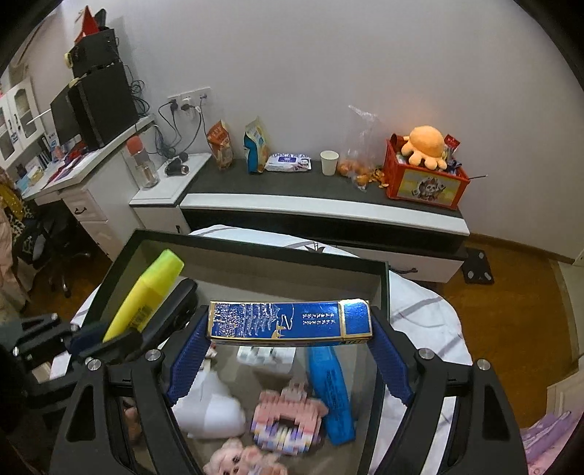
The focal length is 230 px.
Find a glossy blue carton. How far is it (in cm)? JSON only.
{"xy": [289, 323], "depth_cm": 10.0}
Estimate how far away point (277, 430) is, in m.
0.13
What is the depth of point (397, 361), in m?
0.07
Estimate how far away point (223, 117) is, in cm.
87.1
